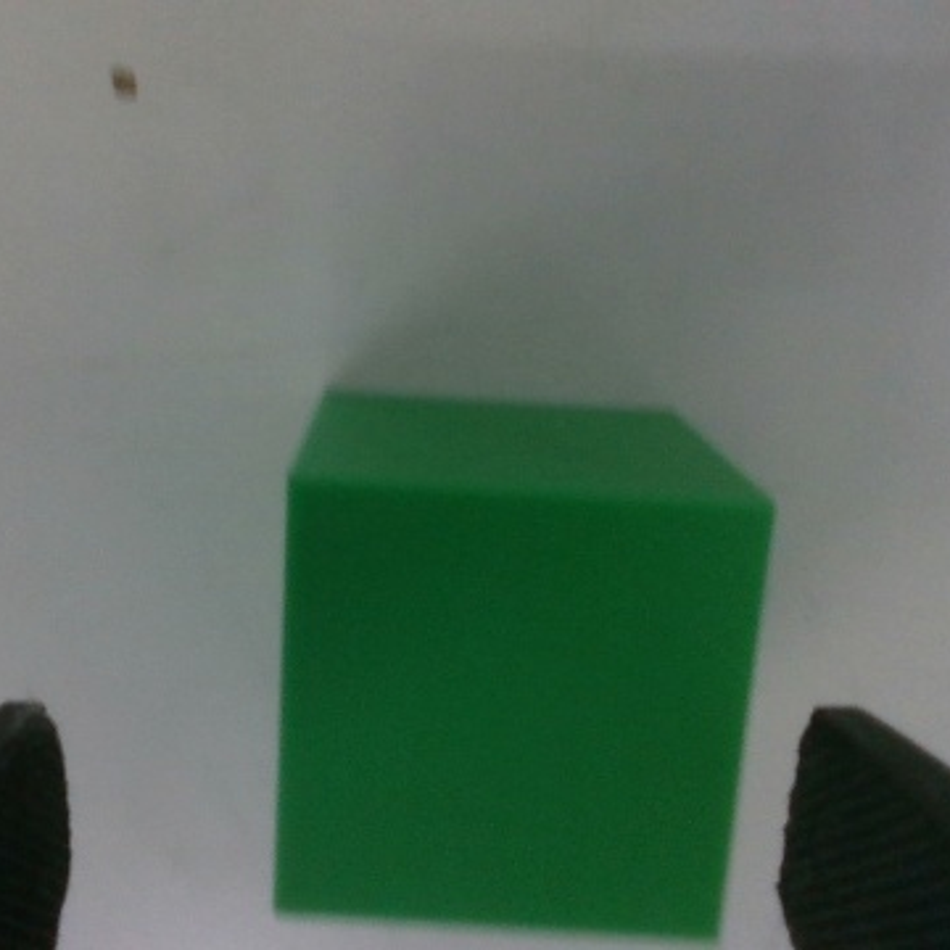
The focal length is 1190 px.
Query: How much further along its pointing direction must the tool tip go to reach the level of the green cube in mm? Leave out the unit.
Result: 8
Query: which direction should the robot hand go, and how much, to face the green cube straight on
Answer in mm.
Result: right: 10, up: 11
